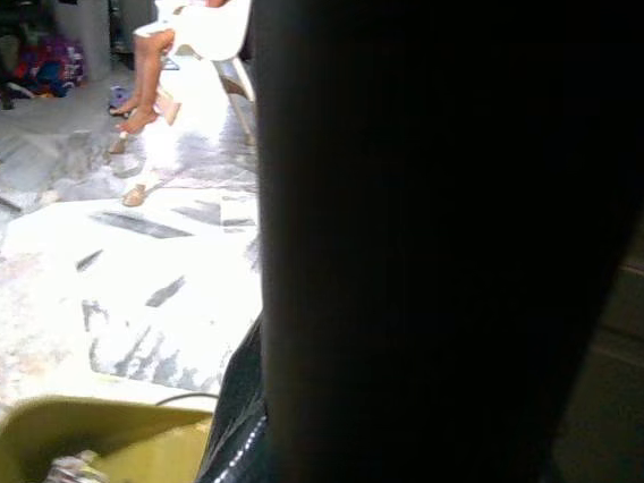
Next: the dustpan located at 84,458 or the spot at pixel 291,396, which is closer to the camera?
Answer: spot at pixel 291,396
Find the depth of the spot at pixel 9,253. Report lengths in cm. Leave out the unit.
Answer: 130.8
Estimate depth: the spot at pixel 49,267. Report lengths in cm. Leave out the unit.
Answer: 128.2
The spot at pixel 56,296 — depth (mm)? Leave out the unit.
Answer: 1187
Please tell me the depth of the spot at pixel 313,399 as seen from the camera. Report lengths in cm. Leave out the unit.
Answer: 6.5
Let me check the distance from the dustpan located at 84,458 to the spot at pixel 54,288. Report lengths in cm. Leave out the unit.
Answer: 82.7
